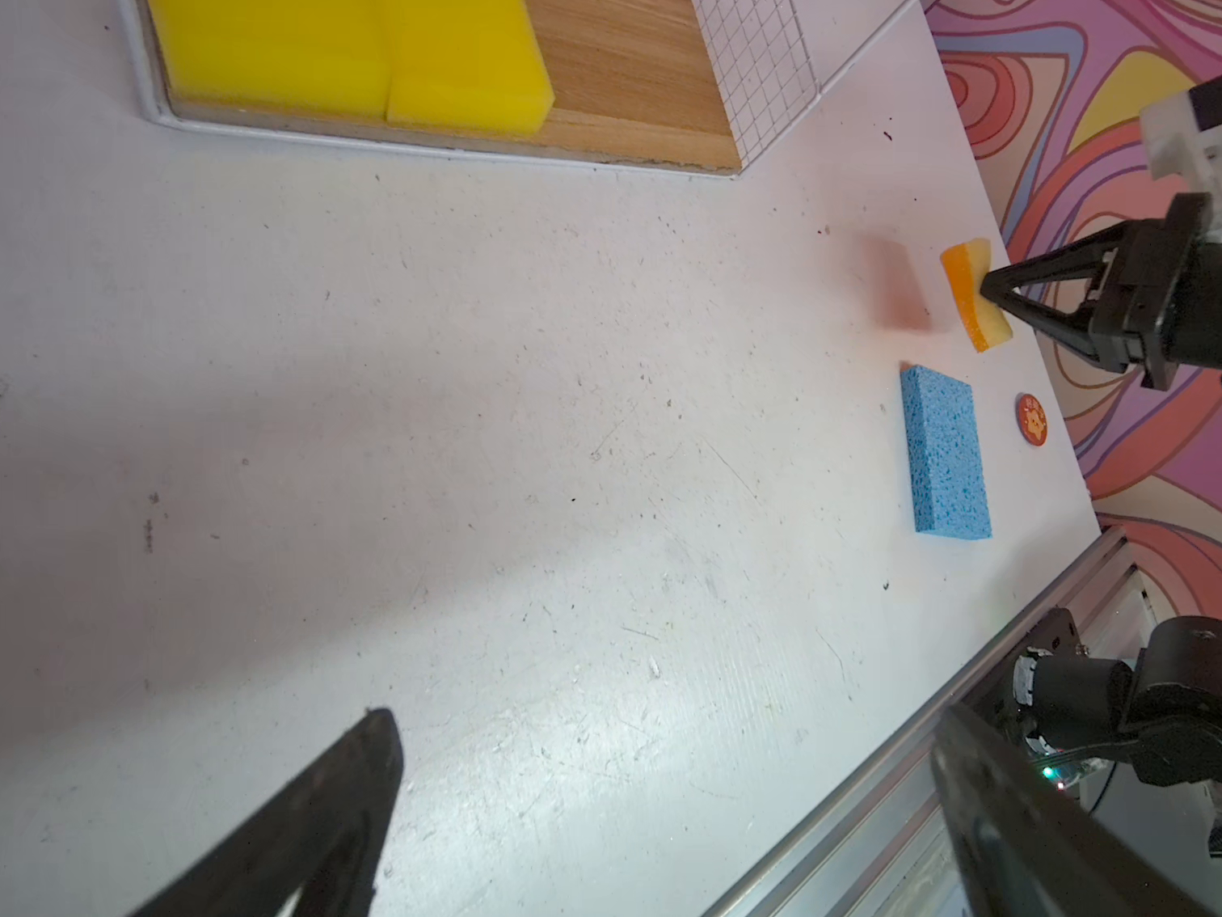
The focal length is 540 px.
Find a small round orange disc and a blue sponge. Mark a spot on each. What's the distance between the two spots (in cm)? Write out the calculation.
Small round orange disc: at (1029, 409), depth: about 53.7 cm
Blue sponge: at (937, 399), depth: about 42.6 cm
Gap in the image plane: about 14.6 cm
Depth gap = 53.7 - 42.6 = 11.1 cm
Straight-line distance = sqrt(gap in the image plane^2 + depth gap^2) = sqrt(14.6^2 + 11.1^2) = 18.3 cm
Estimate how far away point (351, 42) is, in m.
0.21
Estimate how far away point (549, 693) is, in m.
0.23
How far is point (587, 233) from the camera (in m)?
0.30
